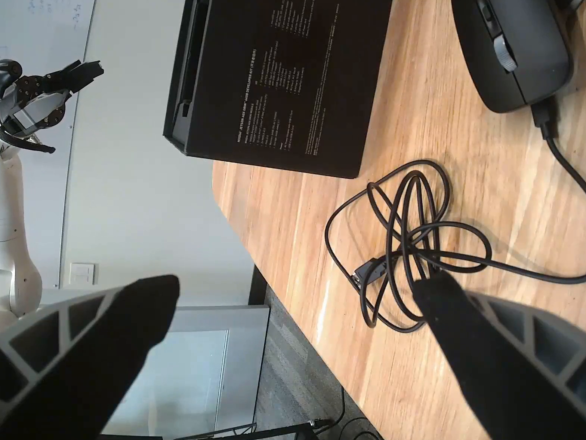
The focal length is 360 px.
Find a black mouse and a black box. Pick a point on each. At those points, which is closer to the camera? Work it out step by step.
Black mouse: at (509, 15), depth ≈ 16.6 cm
Black box: at (286, 12), depth ≈ 27.4 cm
Compare the depths: 16.6 < 27.4
Closer: black mouse
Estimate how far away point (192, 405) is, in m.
2.228
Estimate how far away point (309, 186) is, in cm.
41.3
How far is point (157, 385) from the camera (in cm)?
211.8
